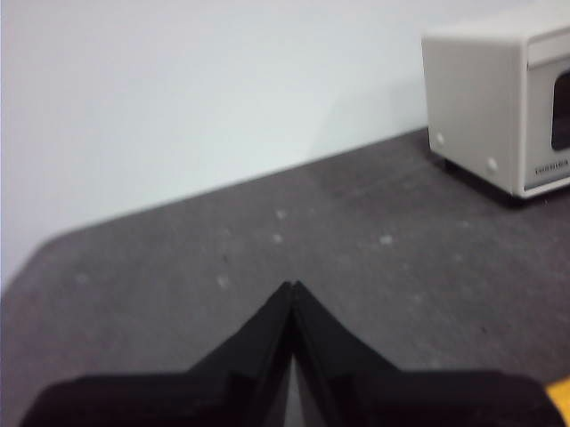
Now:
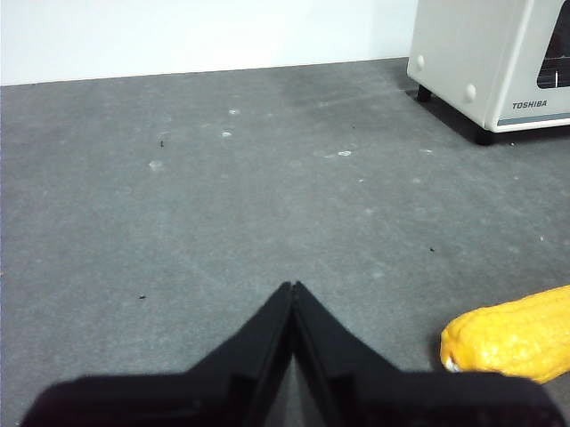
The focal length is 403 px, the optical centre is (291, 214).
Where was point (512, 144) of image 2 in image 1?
[545, 202]
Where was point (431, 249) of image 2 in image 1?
[483, 329]
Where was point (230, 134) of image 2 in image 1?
[281, 238]
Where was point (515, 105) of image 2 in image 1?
[537, 169]
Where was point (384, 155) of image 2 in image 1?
[423, 235]
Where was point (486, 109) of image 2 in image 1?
[510, 178]
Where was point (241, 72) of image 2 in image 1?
[281, 173]
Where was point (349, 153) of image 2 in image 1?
[390, 238]
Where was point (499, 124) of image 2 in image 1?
[526, 188]
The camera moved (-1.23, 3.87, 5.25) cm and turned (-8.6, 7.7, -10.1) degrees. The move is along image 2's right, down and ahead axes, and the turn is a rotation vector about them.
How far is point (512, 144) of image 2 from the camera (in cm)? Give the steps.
Same point in image 1: (545, 202)
Lens distortion: small
Without the rotation = (545, 202) rotated by (8.6, -7.7, 10.1) degrees = (480, 182)
Disparity in y = 182 - 144 = 38 px
Pixels from centre = 182 - 214 = -32 px
Depth = (focal length × move down - pixels from centre × move ahead) / disparity = (403 × 3.87 - (-32) × 5.25) / 38 = (1559.61 - (-168)) / 38 = 1727.61 / 38 = 45.5 cm
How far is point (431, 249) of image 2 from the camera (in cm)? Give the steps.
Same point in image 1: (483, 329)
Lens distortion: small
Without the rotation = (483, 329) rotated by (8.6, -7.7, 10.1) degrees = (399, 287)
Disparity in y = 287 - 249 = 38 px
Pixels from centre = 287 - 214 = 73 px
Depth = (focal length × move down - pixels from centre × move ahead) / disparity = (403 × 3.87 - 73 × 5.25) / 38 = (1559.61 - 383.25) / 38 = 1176.36 / 38 = 31.0 cm
